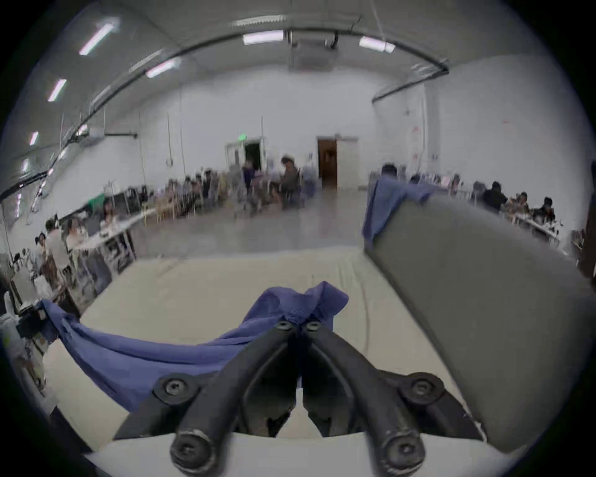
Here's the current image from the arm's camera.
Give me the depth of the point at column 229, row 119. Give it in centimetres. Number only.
552.5
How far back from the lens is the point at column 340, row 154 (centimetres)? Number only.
637.6
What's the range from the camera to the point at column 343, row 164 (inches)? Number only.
257.7
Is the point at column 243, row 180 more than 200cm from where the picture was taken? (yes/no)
Yes.
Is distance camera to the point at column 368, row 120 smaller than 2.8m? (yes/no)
No.
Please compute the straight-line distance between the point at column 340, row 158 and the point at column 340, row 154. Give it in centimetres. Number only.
15.3
